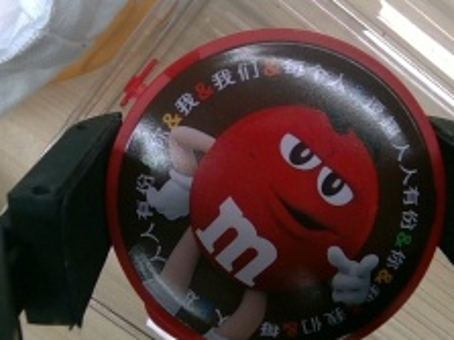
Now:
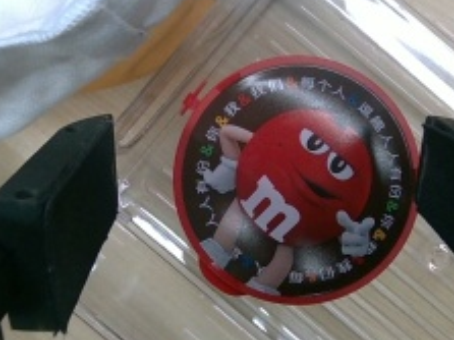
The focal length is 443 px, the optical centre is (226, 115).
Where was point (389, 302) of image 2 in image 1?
hidden
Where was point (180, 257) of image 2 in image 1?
hidden
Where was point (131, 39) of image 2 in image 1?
[75, 51]
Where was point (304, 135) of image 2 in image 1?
moved
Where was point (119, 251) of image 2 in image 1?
hidden
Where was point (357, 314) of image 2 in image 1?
hidden
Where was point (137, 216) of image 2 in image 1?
hidden
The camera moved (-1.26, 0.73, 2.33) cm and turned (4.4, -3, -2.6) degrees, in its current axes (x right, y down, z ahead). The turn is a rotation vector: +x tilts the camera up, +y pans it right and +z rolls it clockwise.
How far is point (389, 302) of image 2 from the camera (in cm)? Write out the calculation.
Match in image 1: hidden, so can't triangulate
Estimated depth ≈ 19.2 cm
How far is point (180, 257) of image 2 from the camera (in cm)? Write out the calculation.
Match in image 1: hidden, so can't triangulate
Estimated depth ≈ 19.4 cm
